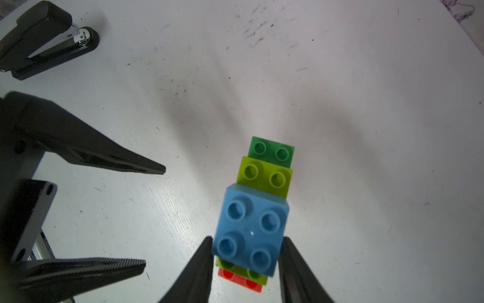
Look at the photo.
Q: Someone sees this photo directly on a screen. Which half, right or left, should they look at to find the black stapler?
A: left
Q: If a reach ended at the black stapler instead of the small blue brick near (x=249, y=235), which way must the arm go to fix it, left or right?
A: right
